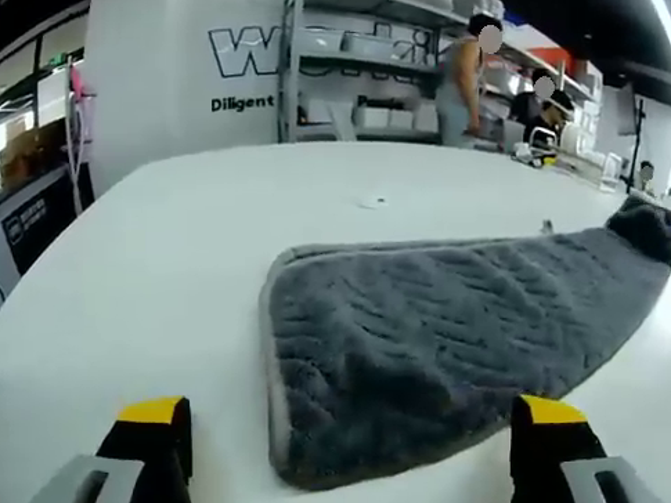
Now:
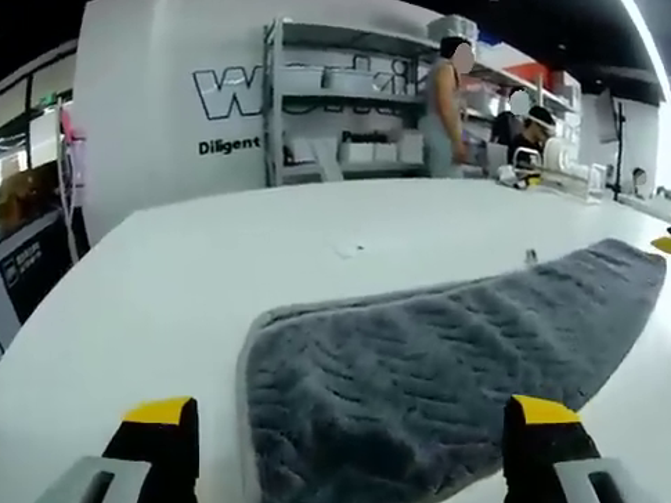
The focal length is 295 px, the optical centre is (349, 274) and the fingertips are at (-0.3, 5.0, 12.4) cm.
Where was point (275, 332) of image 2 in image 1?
[299, 268]
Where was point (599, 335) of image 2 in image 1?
[613, 306]
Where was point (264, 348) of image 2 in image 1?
[289, 283]
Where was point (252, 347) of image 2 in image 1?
[275, 282]
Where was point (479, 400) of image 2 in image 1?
[506, 347]
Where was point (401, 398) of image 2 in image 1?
[433, 338]
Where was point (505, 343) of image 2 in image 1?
[528, 298]
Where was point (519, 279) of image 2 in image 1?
[538, 244]
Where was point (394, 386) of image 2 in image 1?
[425, 326]
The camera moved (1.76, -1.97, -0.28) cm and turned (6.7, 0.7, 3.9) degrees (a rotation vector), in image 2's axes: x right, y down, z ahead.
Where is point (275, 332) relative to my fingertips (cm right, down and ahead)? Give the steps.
Match in image 1: (299, 268)
Lens distortion: too large to triangulate
Estimated depth ≈ 20.7 cm
Right of the camera ≈ -5.4 cm
Down from the camera ≈ 4.2 cm
From the fingertips = (right, down, depth) - fingertips = (-5.4, 4.2, 20.7) - (-0.3, 5.0, 12.4) = (-5.1, -0.8, 8.3) cm
Between the fingers? no
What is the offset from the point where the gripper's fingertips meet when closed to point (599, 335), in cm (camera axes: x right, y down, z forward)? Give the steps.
Match in image 1: (613, 306)
Lens distortion: too large to triangulate
Estimated depth ≈ 19.0 cm
Right of the camera ≈ 22.6 cm
Down from the camera ≈ 5.5 cm
From the fingertips = (right, down, depth) - fingertips = (22.6, 5.5, 19.0) - (-0.3, 5.0, 12.4) = (22.9, 0.5, 6.6) cm
Between the fingers? no
